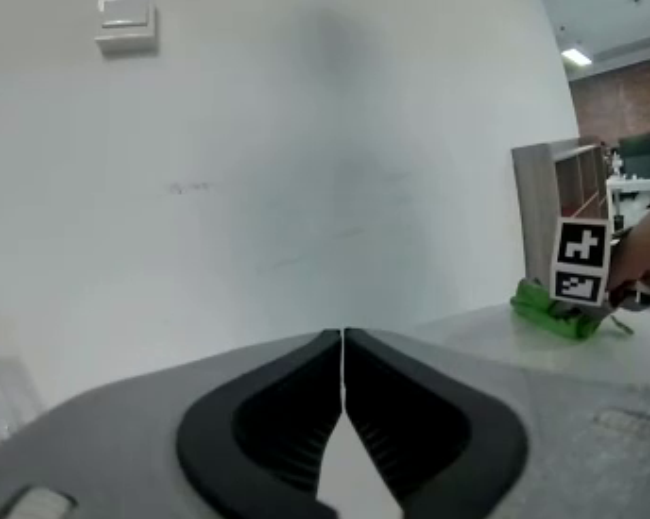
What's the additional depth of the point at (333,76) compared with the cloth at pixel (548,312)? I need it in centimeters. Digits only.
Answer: 7
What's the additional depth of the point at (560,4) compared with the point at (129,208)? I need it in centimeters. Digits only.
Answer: 135
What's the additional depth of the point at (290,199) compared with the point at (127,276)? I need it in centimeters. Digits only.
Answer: 9
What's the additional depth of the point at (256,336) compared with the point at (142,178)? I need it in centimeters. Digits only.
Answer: 11
